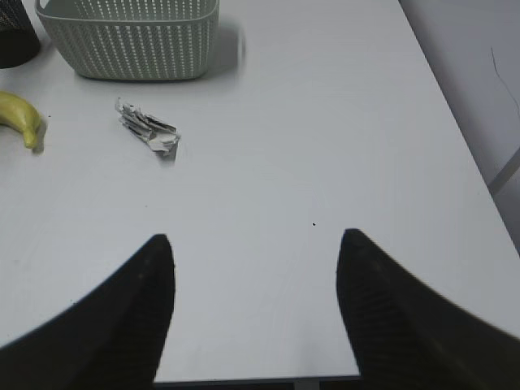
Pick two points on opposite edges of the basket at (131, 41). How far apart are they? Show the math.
Actual span: about 18.2 cm
Opposite edges: (52, 40), (214, 40)
Apparent span = 214 - 52 = 162 px
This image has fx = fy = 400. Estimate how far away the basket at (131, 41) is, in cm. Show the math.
Distance = focal length * actual span / apparent span = 400 * 18.2 / 162 = 44.9 cm
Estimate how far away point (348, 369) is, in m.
0.305
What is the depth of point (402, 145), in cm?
44.3
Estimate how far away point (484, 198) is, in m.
0.405
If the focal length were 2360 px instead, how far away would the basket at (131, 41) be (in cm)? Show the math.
Distance = focal length * actual span / apparent span = 2360 * 18.2 / 162 = 265.1 cm
